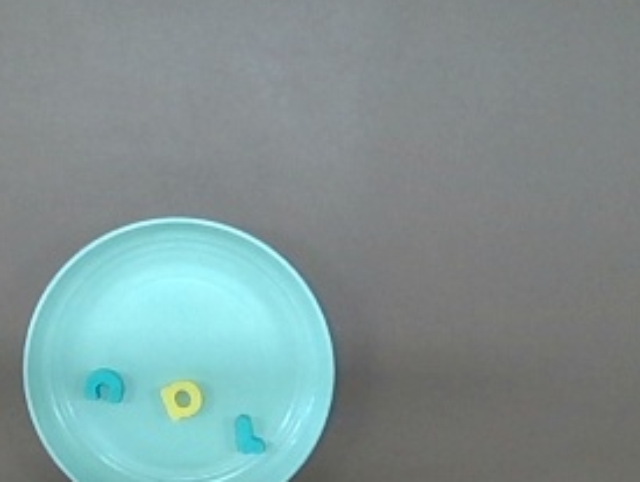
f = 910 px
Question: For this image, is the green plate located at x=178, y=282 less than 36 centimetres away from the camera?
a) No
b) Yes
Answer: a)

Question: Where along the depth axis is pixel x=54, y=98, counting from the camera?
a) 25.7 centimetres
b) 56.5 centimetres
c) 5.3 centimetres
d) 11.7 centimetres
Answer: b)

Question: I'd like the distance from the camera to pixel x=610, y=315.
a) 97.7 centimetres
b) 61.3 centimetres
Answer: b)

